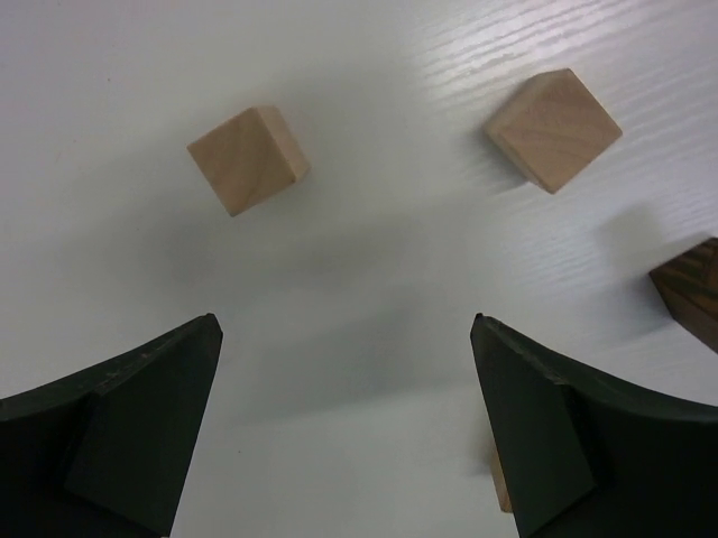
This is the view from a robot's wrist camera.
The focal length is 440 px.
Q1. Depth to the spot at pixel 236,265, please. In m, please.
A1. 0.20 m

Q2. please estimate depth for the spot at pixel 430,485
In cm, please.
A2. 24 cm

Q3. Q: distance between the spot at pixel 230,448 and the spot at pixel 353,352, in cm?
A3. 10 cm

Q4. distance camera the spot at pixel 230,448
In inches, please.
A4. 10 in

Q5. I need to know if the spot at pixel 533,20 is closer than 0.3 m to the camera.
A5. Yes

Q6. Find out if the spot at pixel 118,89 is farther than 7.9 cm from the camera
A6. Yes

